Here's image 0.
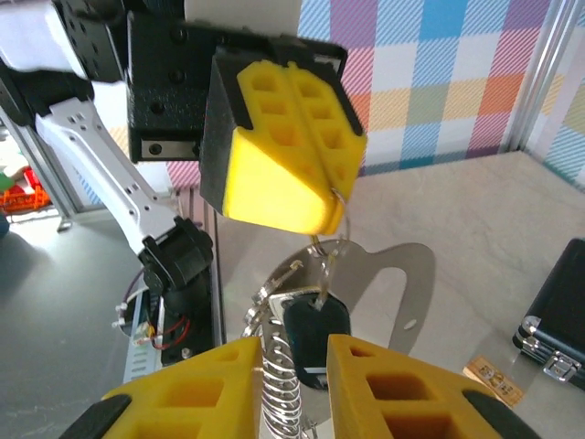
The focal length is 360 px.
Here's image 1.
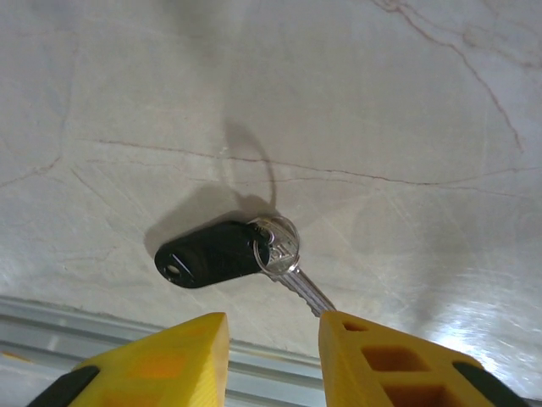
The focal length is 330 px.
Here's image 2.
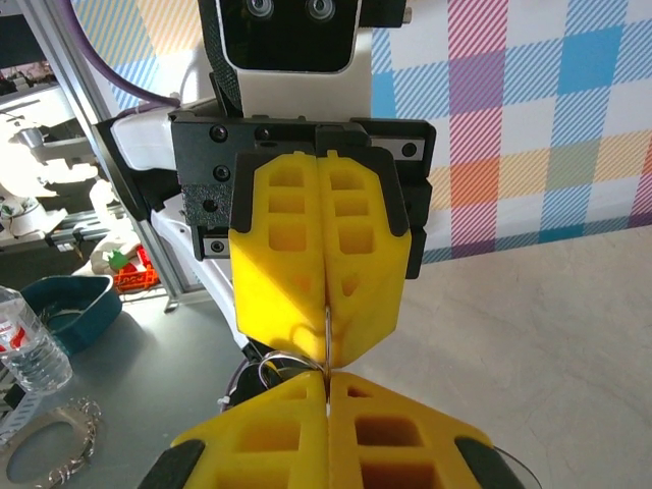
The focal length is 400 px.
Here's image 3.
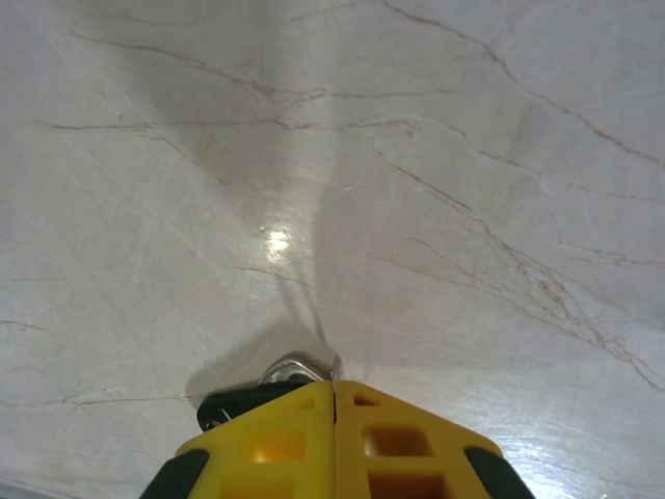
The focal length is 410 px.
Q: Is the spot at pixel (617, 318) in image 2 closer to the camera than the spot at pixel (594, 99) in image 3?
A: no
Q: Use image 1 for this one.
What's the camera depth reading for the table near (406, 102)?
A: 0.077 metres
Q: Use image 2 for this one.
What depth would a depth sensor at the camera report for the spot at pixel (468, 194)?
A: 0.740 metres
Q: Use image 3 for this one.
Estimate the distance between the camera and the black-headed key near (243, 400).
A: 0.113 metres
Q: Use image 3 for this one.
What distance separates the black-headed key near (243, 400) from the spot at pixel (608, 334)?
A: 0.091 metres
